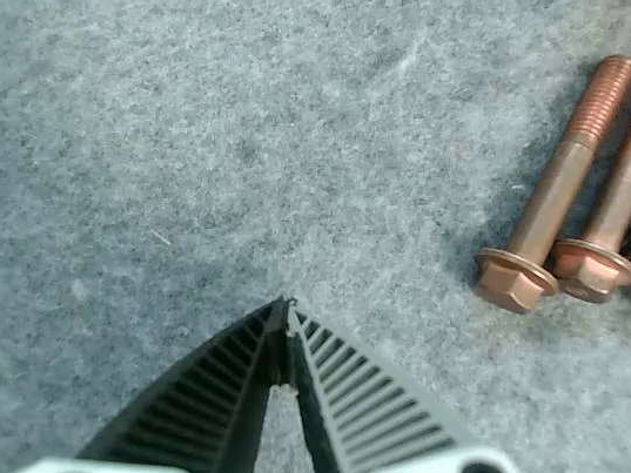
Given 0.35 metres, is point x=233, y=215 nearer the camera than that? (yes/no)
Yes
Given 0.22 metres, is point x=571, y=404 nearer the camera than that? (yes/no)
Yes
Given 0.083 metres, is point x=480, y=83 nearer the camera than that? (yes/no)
No
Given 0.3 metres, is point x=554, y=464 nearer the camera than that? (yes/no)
Yes
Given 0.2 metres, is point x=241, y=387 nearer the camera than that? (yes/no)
Yes
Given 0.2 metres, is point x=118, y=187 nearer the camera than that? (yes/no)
Yes
